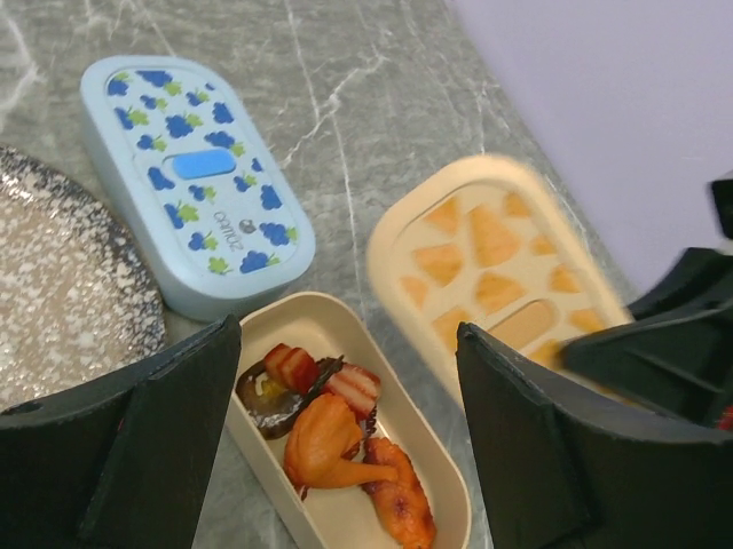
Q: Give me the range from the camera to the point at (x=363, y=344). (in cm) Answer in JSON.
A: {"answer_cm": 31.2}
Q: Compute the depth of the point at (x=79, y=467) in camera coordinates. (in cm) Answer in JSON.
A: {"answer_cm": 6.7}
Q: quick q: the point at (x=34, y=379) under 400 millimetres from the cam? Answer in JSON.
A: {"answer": true}
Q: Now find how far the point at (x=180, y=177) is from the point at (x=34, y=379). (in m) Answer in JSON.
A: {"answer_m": 0.135}
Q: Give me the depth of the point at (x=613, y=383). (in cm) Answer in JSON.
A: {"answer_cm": 23.2}
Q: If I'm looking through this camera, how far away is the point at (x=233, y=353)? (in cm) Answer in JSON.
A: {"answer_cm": 14.3}
